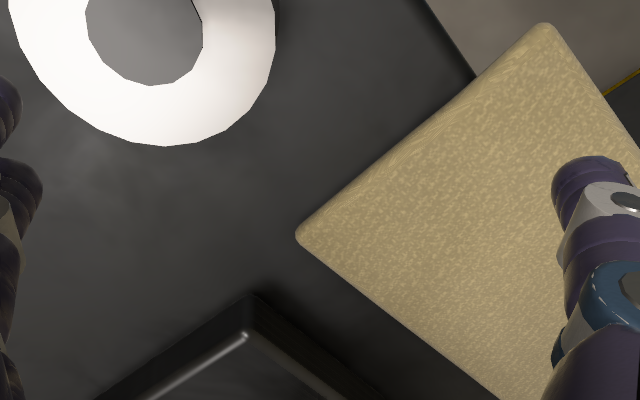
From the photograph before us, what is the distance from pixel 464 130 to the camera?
26.0cm

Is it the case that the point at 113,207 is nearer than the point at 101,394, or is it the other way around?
the point at 113,207

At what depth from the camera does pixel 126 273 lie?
1.066ft

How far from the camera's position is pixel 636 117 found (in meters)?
0.928

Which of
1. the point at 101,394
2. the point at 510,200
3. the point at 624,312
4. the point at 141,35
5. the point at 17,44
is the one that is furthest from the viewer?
the point at 101,394

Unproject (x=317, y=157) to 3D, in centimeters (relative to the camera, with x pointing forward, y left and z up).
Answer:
(28.4, 0.1, 2.4)

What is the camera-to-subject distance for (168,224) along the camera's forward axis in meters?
0.305

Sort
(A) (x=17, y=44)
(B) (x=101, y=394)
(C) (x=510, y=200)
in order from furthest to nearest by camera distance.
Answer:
(B) (x=101, y=394) → (C) (x=510, y=200) → (A) (x=17, y=44)

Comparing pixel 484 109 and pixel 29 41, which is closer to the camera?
pixel 29 41

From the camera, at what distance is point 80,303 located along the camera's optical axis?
338 millimetres

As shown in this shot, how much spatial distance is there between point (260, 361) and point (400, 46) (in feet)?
0.674

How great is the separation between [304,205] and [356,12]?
114 millimetres

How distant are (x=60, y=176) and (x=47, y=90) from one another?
5.1 centimetres

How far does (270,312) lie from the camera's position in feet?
1.096

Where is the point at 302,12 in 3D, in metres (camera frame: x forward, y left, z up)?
(0.241, 0.008, 0.090)

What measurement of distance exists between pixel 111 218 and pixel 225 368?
117 millimetres

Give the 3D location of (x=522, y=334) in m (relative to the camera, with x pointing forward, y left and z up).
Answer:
(0.347, -0.140, -0.093)

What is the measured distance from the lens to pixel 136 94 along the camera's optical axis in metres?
0.206

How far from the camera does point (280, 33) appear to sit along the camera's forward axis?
246mm

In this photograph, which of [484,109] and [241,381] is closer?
[484,109]

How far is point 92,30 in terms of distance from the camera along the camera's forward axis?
0.624 ft

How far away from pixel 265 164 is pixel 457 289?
0.482ft

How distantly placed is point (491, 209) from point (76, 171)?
0.238 metres
